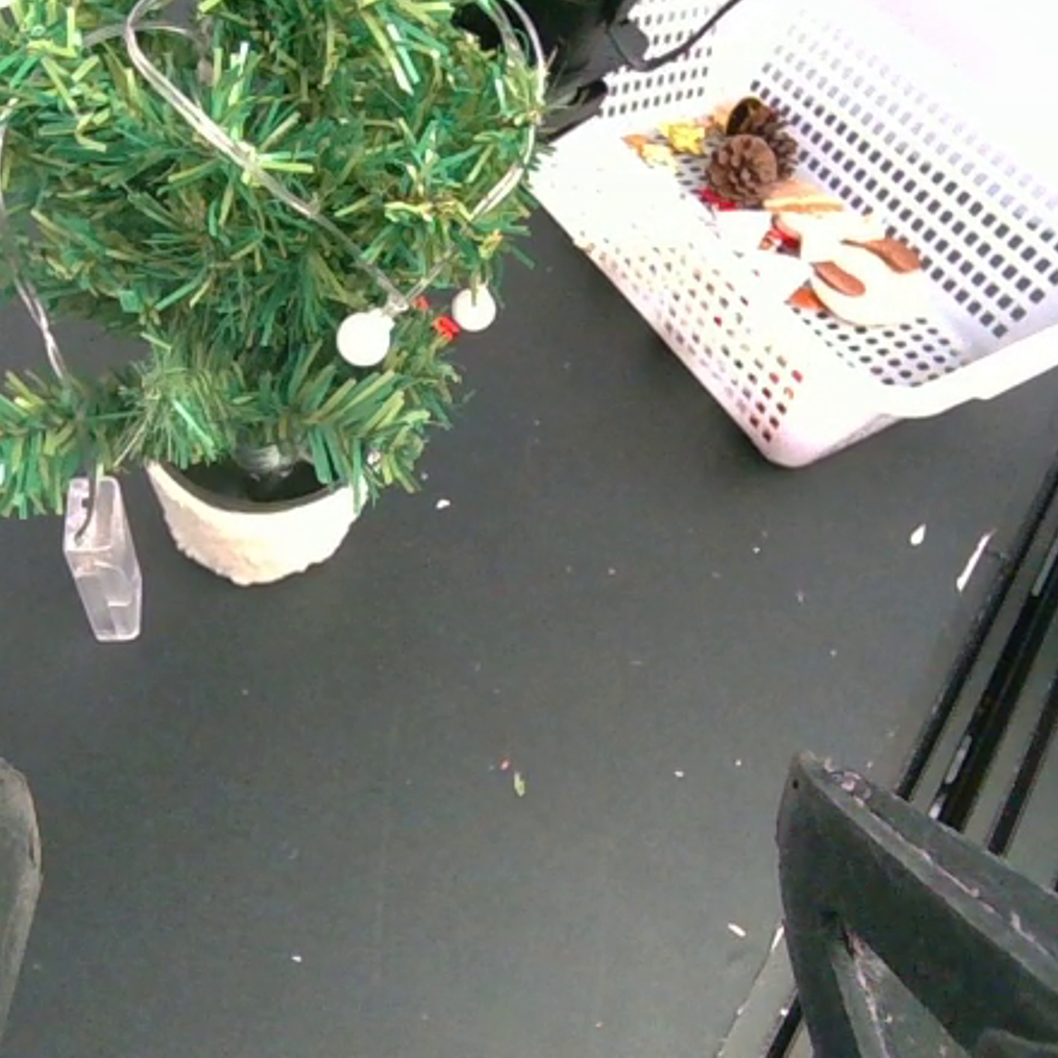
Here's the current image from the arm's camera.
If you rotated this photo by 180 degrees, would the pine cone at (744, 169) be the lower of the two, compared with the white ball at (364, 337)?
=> yes
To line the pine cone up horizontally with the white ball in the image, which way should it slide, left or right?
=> left
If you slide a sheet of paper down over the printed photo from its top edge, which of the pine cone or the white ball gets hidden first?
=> the pine cone
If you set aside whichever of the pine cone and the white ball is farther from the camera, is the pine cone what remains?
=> no
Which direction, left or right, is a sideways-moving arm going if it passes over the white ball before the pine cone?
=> right
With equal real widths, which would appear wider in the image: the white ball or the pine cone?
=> the white ball
